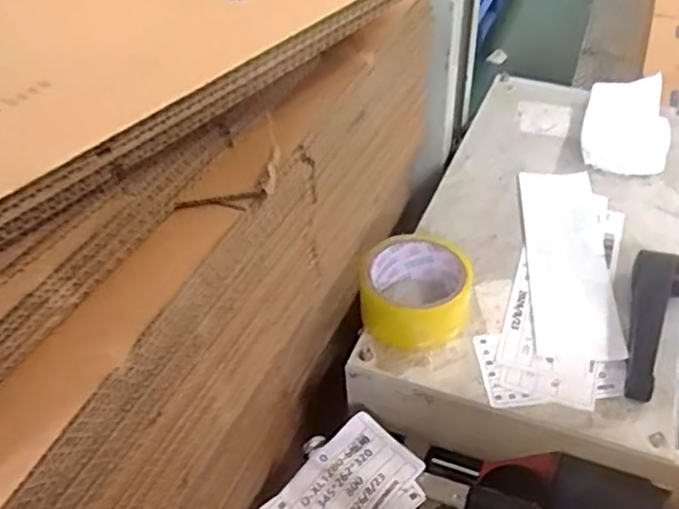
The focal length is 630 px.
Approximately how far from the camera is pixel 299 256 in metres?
0.476

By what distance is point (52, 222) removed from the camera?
293 mm

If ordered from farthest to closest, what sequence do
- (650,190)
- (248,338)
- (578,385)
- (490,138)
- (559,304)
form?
(490,138) > (650,190) > (559,304) > (578,385) > (248,338)

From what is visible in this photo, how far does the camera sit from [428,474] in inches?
19.40

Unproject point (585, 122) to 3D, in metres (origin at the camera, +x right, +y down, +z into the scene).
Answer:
(0.297, -0.160, 0.739)

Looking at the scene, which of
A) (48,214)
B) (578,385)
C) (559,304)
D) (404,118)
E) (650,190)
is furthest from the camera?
(650,190)

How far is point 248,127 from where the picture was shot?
396 mm

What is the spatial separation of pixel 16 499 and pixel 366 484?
303 millimetres

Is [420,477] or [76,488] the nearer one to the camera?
[76,488]

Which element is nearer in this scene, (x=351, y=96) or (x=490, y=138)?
(x=351, y=96)

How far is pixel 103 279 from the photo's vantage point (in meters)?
0.315

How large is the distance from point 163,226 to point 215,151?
2.26 inches

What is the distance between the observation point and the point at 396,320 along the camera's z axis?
1.649 feet

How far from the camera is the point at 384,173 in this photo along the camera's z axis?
615mm

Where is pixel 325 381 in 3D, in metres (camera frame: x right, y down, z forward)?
(-0.014, 0.135, 0.666)

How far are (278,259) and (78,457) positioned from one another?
0.622 ft

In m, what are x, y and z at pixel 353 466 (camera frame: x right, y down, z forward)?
(0.011, 0.173, 0.506)

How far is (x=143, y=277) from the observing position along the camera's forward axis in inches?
12.61

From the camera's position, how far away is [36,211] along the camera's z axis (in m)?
0.283

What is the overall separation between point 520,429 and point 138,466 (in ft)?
0.936

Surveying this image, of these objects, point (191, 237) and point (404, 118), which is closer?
point (191, 237)

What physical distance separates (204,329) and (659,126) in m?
0.634

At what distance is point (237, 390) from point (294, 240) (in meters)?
0.112
